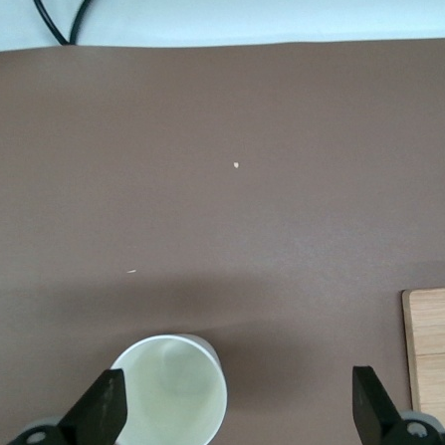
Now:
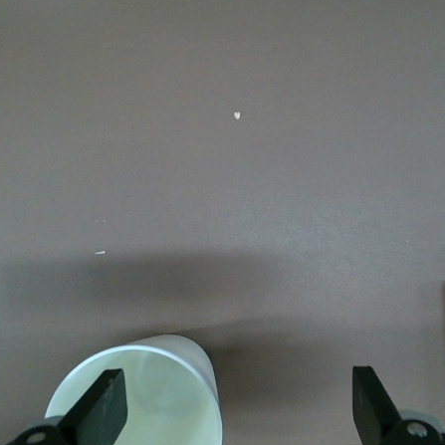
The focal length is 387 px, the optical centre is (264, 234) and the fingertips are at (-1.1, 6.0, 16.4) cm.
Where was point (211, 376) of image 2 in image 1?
[219, 361]
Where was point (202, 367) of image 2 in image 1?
[213, 353]
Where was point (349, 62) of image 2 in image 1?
[323, 122]
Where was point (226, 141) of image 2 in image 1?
[227, 185]
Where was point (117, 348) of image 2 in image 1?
[151, 338]
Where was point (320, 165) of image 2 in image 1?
[300, 202]
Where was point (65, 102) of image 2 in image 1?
[103, 156]
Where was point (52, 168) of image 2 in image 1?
[94, 207]
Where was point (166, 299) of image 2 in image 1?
[183, 306]
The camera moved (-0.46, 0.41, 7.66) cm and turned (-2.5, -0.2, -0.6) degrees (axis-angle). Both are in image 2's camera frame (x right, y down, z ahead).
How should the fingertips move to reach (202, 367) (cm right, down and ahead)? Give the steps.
In image 1: (213, 353)
Lens distortion: small
With the camera's turn undone = (213, 353) rotated by (2.5, 0.2, 0.6) degrees = (214, 334)
Disparity in y = 334 - 367 = -33 px
Pixels from centre = 334 - 234 = 100 px
Depth = (focal length × move down - pixels from centre × move ahead) / disparity = (387 × 0.41 - 100 × 7.66) / (-33) = (158.67 - 766) / (-33) = -607.33 / (-33) = 18.4 cm
Right of the camera = (x - centre x) × depth / focal length = (202 - 264) × 18.4 / 387 = -2.9 cm
Down from the camera = (y - centre y) × depth / focal length = (367 - 234) × 18.4 / 387 = 6.3 cm
From the fingertips = (right, down, depth) - fingertips = (-2.9, 6.3, 18.4) - (-1.1, 6.0, 16.4) = (-1.8, 0.3, 2.0) cm
If I closed now, would that point be between the fingertips? no
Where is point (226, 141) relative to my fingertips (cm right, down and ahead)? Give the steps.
In image 1: (227, 185)
Lens distortion: small
With the camera's turn undone = (227, 185) rotated by (2.5, 0.2, 0.6) degrees = (229, 167)
Disparity in y = 167 - 141 = 26 px
Pixels from centre = 167 - 234 = -67 px
Depth = (focal length × move down - pixels from centre × move ahead) / disparity = (387 × 0.41 - (-67) × 7.66) / 26 = (158.67 - (-513.22)) / 26 = 671.89 / 26 = 25.8 cm
Right of the camera = (x - centre x) × depth / focal length = (226 - 264) × 25.8 / 387 = -2.5 cm
Down from the camera = (y - centre y) × depth / focal length = (141 - 234) × 25.8 / 387 = -6.2 cm
From the fingertips = (right, down, depth) - fingertips = (-2.5, -6.2, 25.8) - (-1.1, 6.0, 16.4) = (-1.4, -12.2, 9.4) cm
If I closed now, would that point be between the fingertips? no
